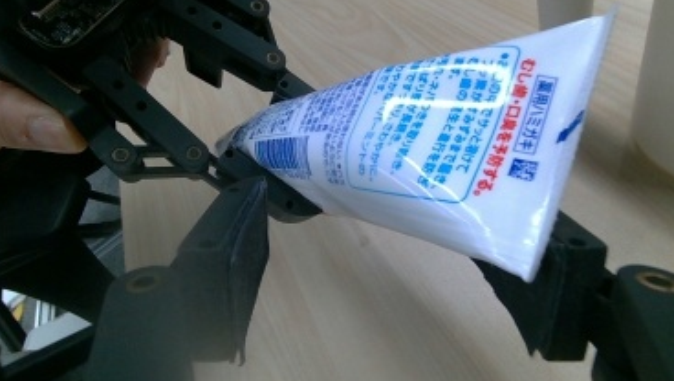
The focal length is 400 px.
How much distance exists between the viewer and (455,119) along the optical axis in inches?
3.26

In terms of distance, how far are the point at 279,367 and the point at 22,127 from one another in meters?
0.146

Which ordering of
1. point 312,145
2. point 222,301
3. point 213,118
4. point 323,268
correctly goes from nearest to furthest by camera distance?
point 222,301 < point 312,145 < point 323,268 < point 213,118

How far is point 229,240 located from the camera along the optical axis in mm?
74

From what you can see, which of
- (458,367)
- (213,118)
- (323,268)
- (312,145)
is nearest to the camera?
(312,145)

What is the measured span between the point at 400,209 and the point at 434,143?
0.016 meters

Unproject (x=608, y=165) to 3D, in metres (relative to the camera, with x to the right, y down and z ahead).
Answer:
(0.127, -0.012, 0.184)

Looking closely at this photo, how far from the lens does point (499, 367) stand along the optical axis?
15.9cm

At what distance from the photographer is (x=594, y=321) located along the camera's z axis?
7.2 cm

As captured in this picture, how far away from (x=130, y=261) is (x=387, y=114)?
0.279m

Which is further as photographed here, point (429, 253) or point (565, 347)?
point (429, 253)

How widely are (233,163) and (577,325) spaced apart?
0.107m

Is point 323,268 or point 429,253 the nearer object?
point 429,253

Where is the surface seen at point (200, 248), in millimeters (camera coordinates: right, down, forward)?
(-25, 10, 72)

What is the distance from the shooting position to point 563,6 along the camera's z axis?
0.516 ft

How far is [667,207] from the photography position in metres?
0.165

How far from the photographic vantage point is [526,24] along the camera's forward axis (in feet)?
0.841

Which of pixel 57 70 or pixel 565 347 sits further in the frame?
pixel 57 70

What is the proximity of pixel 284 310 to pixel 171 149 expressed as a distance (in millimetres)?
116

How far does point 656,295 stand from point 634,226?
5.08 inches

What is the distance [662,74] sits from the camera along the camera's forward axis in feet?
0.455

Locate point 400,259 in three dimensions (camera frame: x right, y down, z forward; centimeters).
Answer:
(3.2, 3.4, 20.2)

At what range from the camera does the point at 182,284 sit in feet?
0.228
